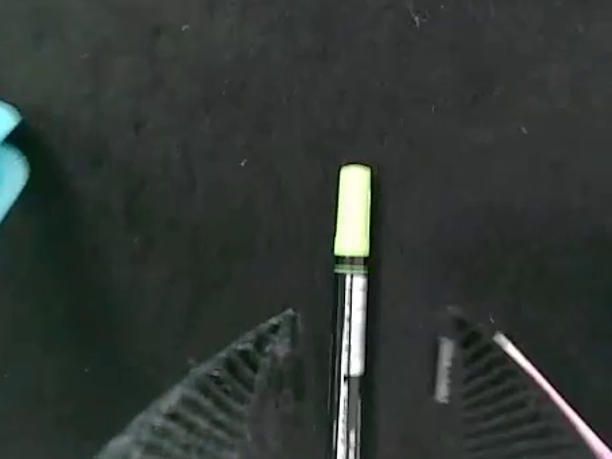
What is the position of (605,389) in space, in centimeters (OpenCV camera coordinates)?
(9.3, 5.0, 18.3)

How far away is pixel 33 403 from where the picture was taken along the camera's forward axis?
0.197m

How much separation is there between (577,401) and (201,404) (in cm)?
13.1

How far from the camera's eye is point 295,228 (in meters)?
0.191

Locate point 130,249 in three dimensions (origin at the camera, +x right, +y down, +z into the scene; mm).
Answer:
(-55, 6, 194)

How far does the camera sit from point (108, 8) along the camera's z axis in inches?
7.61

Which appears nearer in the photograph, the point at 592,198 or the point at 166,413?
the point at 166,413

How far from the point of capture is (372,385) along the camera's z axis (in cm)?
18.8

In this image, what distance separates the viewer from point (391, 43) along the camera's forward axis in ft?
0.615

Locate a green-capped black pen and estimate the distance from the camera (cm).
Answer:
(348,341), 18.2 cm

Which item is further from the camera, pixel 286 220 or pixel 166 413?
pixel 286 220

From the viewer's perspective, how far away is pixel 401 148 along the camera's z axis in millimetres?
188

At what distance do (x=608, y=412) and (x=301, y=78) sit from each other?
0.140 m

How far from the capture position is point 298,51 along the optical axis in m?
0.189

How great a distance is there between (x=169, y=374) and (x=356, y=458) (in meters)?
0.064

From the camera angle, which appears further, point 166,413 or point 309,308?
point 309,308

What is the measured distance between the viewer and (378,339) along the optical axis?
7.42 inches

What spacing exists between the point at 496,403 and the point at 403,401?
90 millimetres
